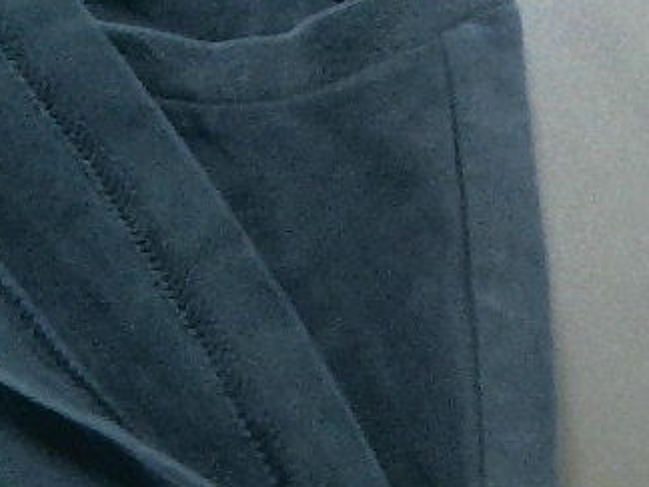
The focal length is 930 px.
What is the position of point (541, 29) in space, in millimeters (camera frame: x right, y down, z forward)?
(49, -48, 207)

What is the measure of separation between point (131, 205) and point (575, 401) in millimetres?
106

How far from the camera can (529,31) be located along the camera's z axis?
8.17 inches

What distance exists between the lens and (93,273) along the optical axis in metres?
0.21

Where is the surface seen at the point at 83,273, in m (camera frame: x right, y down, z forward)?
(-0.053, 0.007, 0.208)

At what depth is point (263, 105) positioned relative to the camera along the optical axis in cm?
21.4

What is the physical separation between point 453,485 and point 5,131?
127 mm

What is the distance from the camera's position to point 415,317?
0.646 feet

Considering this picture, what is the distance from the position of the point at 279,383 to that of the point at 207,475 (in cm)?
2.4

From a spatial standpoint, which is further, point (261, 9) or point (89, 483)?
point (261, 9)

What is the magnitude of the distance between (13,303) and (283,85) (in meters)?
0.08

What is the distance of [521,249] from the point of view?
7.69 inches

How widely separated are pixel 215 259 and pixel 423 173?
0.05m

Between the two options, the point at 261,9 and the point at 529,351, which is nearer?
the point at 529,351

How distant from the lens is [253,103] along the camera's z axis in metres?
0.21

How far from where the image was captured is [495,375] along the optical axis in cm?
18.9

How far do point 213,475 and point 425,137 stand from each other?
8.5 cm

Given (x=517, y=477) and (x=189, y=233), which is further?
(x=189, y=233)

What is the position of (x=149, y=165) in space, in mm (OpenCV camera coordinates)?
(-39, -17, 213)

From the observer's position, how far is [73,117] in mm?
216

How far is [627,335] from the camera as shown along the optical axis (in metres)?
0.19
